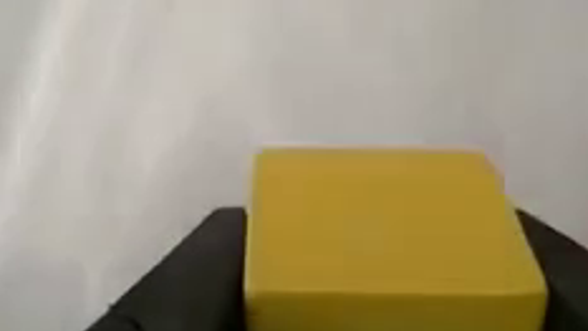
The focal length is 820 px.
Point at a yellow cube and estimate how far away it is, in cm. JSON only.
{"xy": [384, 319], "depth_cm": 7.9}
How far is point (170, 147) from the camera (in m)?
0.157
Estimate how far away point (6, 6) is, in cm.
15.8
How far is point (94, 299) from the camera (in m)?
0.153
